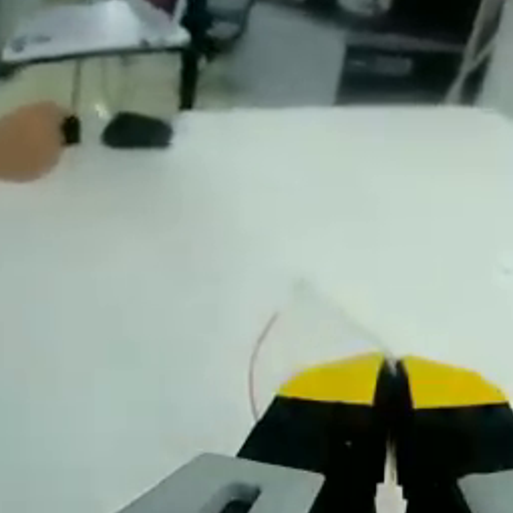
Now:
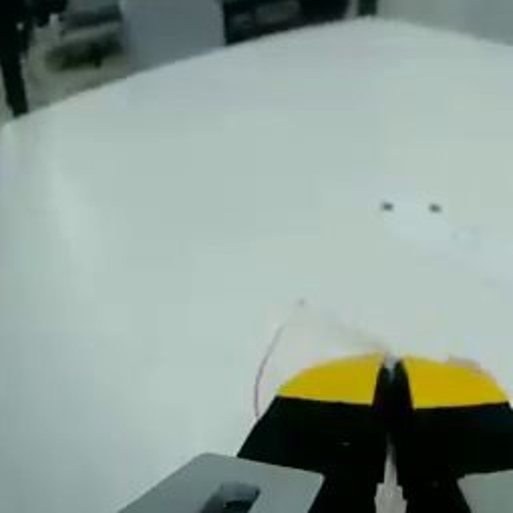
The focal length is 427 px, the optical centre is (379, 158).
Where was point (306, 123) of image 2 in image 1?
[446, 196]
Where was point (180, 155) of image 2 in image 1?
[357, 194]
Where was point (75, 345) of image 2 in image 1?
[300, 304]
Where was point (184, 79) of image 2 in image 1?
[344, 126]
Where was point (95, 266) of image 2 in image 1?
[308, 257]
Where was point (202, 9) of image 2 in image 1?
[327, 44]
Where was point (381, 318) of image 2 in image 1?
[493, 331]
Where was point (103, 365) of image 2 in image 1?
[324, 320]
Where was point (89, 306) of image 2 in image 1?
[308, 283]
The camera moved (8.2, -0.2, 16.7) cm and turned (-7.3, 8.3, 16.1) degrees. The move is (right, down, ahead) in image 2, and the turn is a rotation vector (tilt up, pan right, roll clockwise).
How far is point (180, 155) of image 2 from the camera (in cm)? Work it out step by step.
In image 1: (357, 194)
Lens distortion: too large to triangulate
Depth by eye ≈ 35.6 cm
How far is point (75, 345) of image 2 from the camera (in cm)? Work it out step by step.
In image 1: (300, 304)
Lens distortion: too large to triangulate
Depth by eye ≈ 17.0 cm
